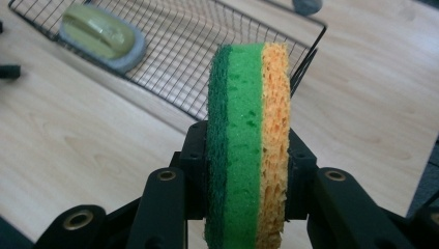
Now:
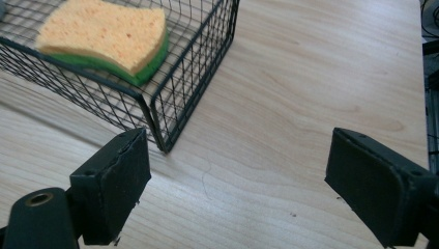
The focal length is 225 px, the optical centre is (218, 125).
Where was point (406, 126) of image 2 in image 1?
[412, 156]
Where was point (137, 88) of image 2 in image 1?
hidden
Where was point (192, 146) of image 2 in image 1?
hidden
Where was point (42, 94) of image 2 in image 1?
[177, 112]
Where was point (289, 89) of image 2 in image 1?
[332, 121]
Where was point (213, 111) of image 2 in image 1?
hidden
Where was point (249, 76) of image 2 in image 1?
[305, 108]
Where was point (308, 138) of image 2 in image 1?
[338, 158]
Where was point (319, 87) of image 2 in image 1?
[355, 121]
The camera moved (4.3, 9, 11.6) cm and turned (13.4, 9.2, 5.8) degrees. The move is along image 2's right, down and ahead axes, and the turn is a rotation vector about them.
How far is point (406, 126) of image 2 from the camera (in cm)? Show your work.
Match in image 1: (412, 156)
Lens distortion: small
With the camera's turn undone = (412, 156) rotated by (-13.4, -9.2, -5.8) degrees = (368, 188)
Disparity in y = 188 - 126 = 62 px
Pixels from centre = 188 - 125 = 63 px
Depth = (focal length * move down - pixels from centre * move ahead) / disparity = (225 * 9 - 63 * 11.6) / 62 = (2025 - 730.8) / 62 = 1294.2 / 62 = 20.9 cm
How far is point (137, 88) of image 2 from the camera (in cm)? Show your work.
Match in image 1: hidden, so can't triangulate
Estimated depth ≈ 20.0 cm
